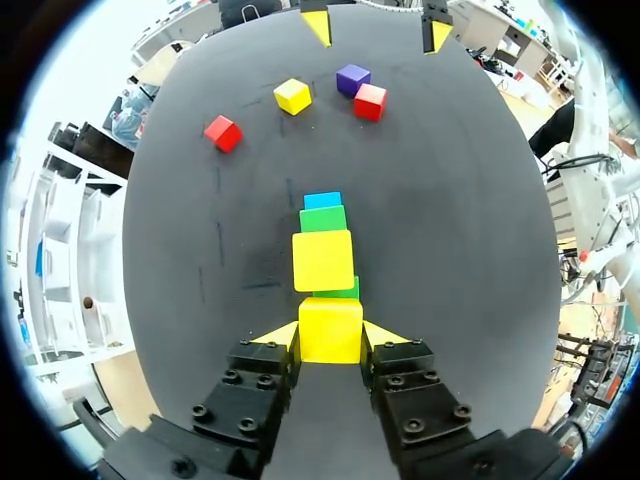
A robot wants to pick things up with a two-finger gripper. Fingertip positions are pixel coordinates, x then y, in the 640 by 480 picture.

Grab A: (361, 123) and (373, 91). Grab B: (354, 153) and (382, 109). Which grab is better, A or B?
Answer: A

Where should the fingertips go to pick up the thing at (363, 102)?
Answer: [[342, 121], [390, 94]]

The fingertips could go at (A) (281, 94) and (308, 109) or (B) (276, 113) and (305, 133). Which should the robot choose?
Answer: A

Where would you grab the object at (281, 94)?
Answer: [[261, 109], [328, 96]]

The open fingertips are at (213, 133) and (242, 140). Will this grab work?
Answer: Yes

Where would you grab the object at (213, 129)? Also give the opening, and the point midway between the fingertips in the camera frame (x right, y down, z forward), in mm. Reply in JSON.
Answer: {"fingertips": [[199, 153], [258, 121]], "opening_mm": 87, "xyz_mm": [-126, -132, 212]}

